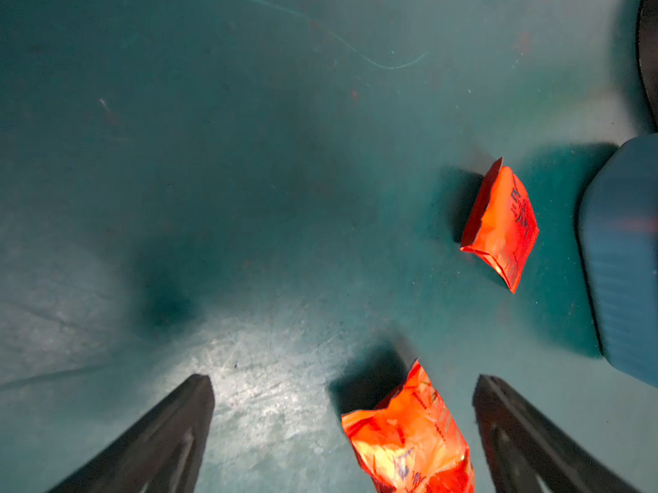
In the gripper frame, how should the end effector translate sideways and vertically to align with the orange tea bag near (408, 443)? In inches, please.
To center the orange tea bag near (408, 443) on the tool axis, the gripper moves 1.3 in right and 2.6 in down.
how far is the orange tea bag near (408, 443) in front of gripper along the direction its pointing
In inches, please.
The orange tea bag near (408, 443) is 0.9 in ahead.
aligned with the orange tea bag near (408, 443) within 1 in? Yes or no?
no
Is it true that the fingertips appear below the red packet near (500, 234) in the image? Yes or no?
Yes.
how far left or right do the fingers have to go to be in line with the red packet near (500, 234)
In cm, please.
That's 9.5 cm right.
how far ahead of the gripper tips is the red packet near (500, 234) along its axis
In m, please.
Roughly 0.092 m ahead of the tips.
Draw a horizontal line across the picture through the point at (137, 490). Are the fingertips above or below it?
The fingertips appear above the point at (137, 490) in the picture.
